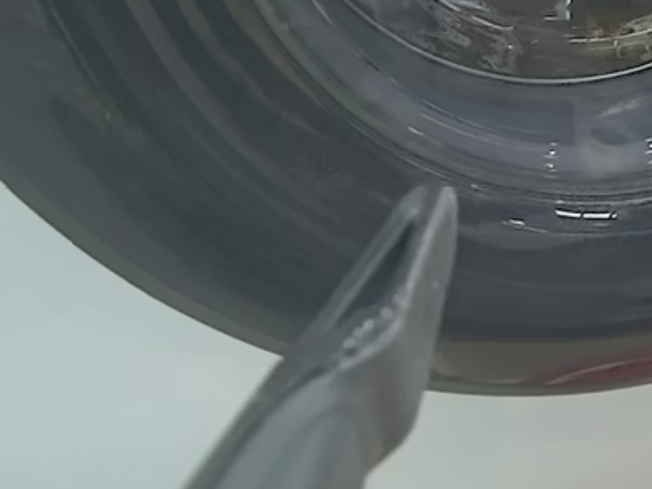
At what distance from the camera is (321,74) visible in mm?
325

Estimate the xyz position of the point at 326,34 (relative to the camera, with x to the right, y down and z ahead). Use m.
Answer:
(0.000, -0.080, 0.324)

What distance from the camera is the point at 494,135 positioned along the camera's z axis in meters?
0.353

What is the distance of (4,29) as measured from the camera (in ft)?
0.920

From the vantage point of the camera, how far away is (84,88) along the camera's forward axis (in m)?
0.297

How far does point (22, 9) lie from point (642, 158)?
240mm

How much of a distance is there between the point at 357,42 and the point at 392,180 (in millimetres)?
56

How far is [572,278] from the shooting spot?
1.165ft

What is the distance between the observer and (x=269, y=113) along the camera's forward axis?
0.321m

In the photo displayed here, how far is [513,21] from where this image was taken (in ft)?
1.135

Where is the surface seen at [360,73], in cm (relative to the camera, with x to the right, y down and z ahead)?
(1.3, -6.7, 33.3)

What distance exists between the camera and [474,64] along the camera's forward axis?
353 mm

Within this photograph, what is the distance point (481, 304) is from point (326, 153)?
3.64 inches

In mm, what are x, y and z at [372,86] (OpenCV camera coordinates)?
(18, -63, 337)

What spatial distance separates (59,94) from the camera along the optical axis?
29.8 cm
